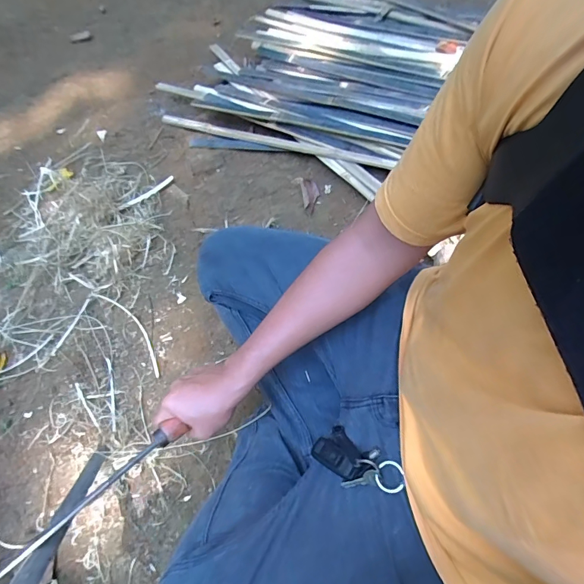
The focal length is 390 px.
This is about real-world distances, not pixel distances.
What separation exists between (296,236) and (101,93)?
112.0 cm

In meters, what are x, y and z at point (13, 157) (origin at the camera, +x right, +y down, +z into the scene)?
(-0.859, -0.414, 1.212)

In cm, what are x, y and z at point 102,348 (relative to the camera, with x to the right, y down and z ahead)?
(-40.6, 12.0, 84.7)

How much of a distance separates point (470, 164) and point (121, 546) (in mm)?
766

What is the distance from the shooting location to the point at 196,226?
954 millimetres

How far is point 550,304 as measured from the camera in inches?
7.58

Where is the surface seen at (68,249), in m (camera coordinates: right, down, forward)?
(-0.544, -0.104, 0.960)

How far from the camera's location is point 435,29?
1.154 m

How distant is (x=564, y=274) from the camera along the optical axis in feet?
0.621

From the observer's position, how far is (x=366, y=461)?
449mm

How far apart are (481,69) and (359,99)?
0.861m

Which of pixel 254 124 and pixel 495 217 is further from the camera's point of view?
pixel 254 124

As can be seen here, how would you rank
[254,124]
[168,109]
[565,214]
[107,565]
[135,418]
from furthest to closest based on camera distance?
[168,109]
[254,124]
[135,418]
[107,565]
[565,214]

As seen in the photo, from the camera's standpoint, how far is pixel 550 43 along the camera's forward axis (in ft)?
0.692

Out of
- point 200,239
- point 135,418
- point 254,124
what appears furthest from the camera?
point 254,124

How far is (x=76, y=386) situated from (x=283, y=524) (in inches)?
21.32

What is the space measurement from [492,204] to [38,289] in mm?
1011

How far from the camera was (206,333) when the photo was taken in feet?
2.769

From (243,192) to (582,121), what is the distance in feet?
2.832

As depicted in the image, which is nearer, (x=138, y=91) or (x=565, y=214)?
(x=565, y=214)

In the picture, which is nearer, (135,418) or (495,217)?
(495,217)

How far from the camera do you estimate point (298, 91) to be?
43.06 inches

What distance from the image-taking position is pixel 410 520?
0.425m
